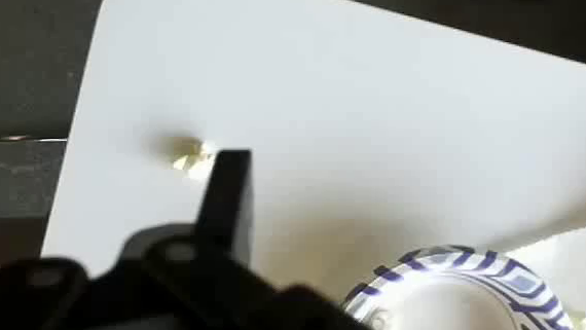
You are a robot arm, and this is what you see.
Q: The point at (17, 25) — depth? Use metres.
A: Estimated at 1.172 metres.
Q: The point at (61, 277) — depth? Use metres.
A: Estimated at 0.110 metres.
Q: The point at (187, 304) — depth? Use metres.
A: Estimated at 0.106 metres.
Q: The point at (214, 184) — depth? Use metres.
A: Estimated at 0.141 metres.
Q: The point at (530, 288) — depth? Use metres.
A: Estimated at 0.432 metres.
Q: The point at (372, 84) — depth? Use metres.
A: Estimated at 0.444 metres.
